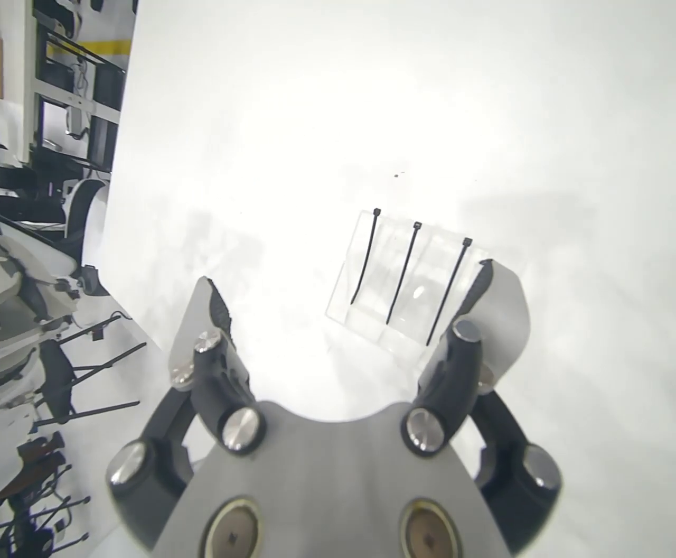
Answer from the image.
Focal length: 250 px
[INFO] depth excess of the surface at (77, 238) over the surface at (561, 144): 1148 millimetres.
[INFO] the surface at (299, 151) observed depth: 249 millimetres.
[INFO] straight-line distance the surface at (77, 238) to the surface at (365, 390): 1881 millimetres.
[INFO] the surface at (353, 213) depth estimate: 226 millimetres.
[INFO] depth of the surface at (331, 237): 238 millimetres.
[INFO] depth order the surface at (167, 124) vs the surface at (365, 390) - farther: The surface at (167, 124).
